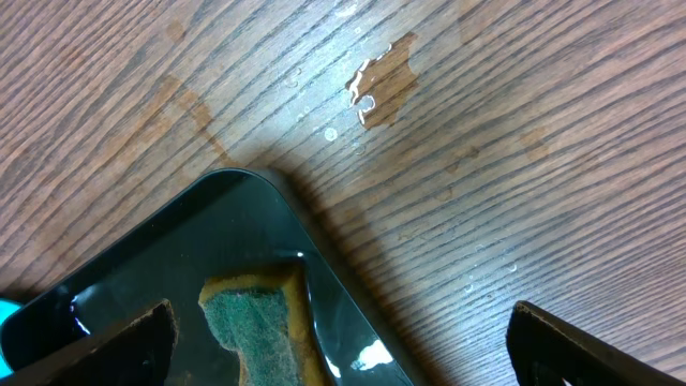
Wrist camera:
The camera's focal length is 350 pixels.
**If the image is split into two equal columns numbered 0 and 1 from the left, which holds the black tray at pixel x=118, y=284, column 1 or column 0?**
Column 0

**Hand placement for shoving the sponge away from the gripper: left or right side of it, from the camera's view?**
Right

